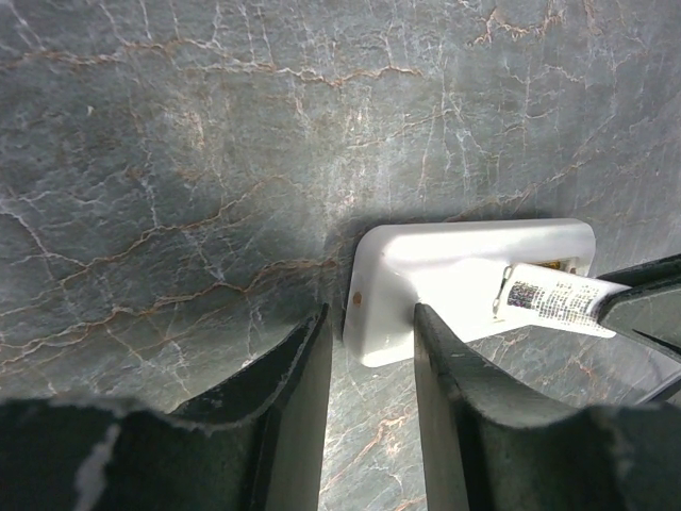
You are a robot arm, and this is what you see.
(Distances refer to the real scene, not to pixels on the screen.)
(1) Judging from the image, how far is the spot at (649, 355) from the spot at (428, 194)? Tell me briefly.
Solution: Straight line: 0.359 meters.
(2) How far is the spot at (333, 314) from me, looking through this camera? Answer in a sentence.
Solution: The depth is 0.157 meters.
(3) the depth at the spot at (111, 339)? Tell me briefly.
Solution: Roughly 0.118 meters.
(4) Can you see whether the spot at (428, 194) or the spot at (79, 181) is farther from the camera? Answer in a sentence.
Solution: The spot at (428, 194) is further.
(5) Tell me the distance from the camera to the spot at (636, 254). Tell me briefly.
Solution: Somewhere near 0.294 meters.
